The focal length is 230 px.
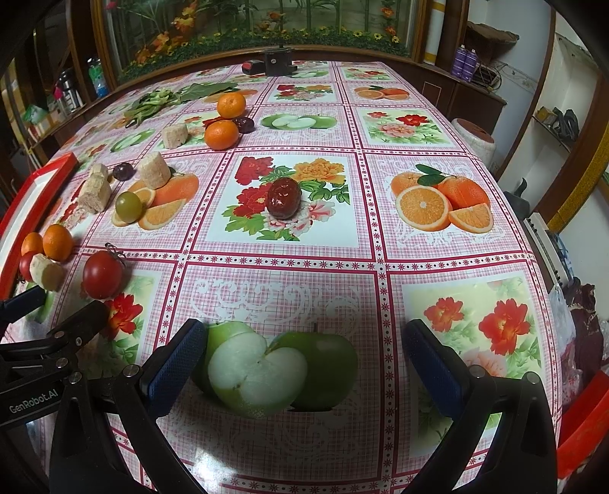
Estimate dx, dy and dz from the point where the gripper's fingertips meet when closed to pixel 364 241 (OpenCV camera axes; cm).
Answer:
(3.7, -4.4, 1.1)

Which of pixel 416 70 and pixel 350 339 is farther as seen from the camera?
pixel 416 70

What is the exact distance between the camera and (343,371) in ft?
0.32

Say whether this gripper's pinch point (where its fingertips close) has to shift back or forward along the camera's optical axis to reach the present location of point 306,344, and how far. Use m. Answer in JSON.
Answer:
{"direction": "back", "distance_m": 0.022}

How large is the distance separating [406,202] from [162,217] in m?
0.18

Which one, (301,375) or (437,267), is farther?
(437,267)

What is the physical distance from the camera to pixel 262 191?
0.17 meters

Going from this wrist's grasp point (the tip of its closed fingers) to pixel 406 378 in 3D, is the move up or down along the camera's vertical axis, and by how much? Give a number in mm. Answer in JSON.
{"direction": "down", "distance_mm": 24}

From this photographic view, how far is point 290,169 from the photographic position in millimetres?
181

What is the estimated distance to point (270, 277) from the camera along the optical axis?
12.8cm

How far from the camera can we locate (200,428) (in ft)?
0.27

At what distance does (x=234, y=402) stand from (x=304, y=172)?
0.16m

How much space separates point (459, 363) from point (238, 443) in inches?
3.96

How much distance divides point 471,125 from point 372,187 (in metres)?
1.18

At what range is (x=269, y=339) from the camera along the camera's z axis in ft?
0.36

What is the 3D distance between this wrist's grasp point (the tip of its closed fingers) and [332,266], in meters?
0.03

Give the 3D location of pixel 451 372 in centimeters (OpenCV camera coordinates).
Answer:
(5.2, 4.2, 6.2)

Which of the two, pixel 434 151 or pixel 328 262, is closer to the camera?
pixel 328 262

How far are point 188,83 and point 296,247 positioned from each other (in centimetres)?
53.2

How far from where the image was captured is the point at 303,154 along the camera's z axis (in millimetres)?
193

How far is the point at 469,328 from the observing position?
101 mm

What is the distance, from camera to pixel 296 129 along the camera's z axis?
22.1cm

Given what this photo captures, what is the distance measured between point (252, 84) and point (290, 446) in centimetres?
47.9

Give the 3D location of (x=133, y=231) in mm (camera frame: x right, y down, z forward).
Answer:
(-133, -17, 149)

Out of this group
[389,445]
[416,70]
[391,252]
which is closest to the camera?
[389,445]

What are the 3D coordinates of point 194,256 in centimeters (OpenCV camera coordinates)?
(-6.8, 0.2, 13.6)

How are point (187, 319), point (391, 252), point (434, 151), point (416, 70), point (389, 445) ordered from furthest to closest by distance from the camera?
point (416, 70) → point (434, 151) → point (391, 252) → point (187, 319) → point (389, 445)
